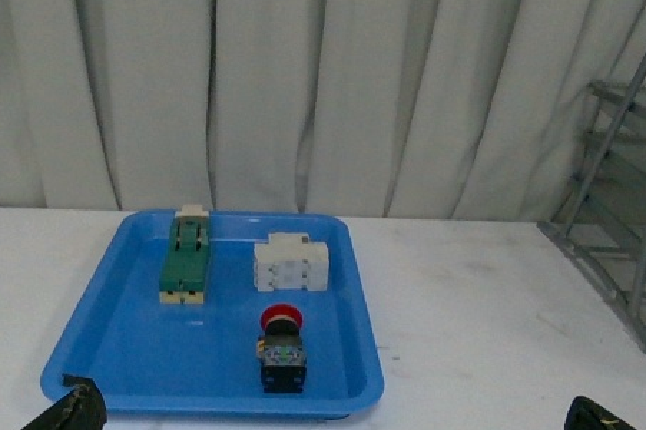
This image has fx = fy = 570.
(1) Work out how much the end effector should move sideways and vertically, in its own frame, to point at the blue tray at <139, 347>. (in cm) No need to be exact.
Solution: left: 13 cm, then down: 24 cm
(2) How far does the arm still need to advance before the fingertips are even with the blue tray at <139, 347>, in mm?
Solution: 326 mm
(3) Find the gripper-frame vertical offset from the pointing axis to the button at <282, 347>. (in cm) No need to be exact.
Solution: down: 21 cm
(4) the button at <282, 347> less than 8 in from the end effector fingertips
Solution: no
